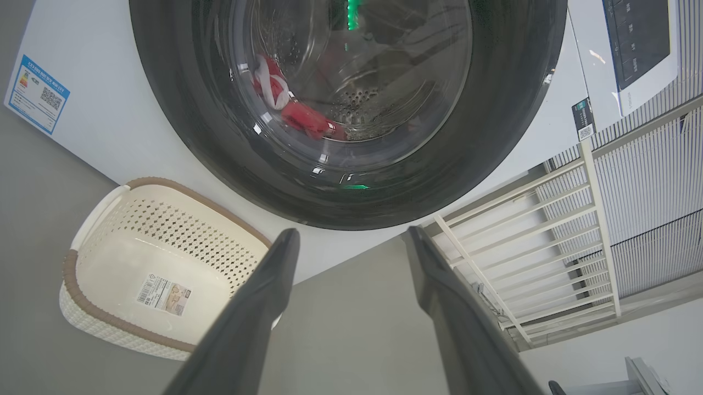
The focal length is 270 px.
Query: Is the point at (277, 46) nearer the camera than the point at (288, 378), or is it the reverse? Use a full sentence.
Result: Between the point at (277, 46) and the point at (288, 378), the one more in the foreground is the point at (277, 46).
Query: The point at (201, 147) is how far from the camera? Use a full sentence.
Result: Relative to the camera, the point at (201, 147) sits at a depth of 38.3 centimeters.
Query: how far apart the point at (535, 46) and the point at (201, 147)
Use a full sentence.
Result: Taking depth into account, the point at (535, 46) and the point at (201, 147) are 44.5 centimeters apart.
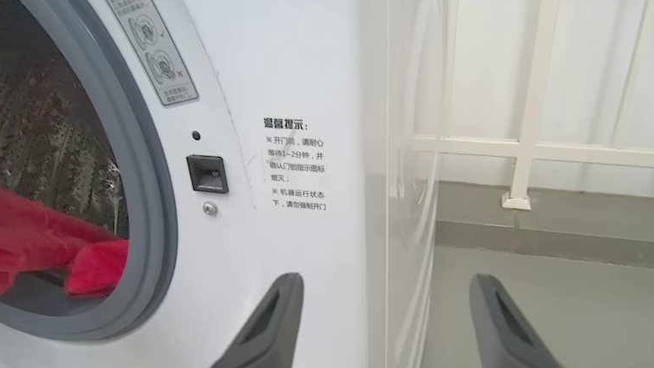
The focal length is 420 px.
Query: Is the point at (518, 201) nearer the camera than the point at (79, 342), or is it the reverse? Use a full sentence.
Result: Between the point at (518, 201) and the point at (79, 342), the one more in the foreground is the point at (79, 342).
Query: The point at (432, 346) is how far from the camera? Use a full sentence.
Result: Relative to the camera, the point at (432, 346) sits at a depth of 74.2 centimeters.
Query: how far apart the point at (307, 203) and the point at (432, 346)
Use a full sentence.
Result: Taking depth into account, the point at (307, 203) and the point at (432, 346) are 63.1 centimeters apart.
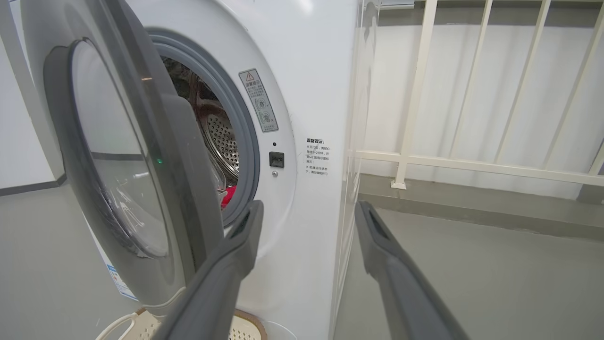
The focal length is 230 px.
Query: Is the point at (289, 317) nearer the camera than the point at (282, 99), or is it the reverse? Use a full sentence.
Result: Between the point at (289, 317) and the point at (282, 99), the one more in the foreground is the point at (282, 99).
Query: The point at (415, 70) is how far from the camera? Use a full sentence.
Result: Relative to the camera, the point at (415, 70) sits at a depth of 103.9 centimeters.
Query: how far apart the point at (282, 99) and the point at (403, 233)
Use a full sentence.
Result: Taking depth into account, the point at (282, 99) and the point at (403, 233) are 88.1 centimeters apart.
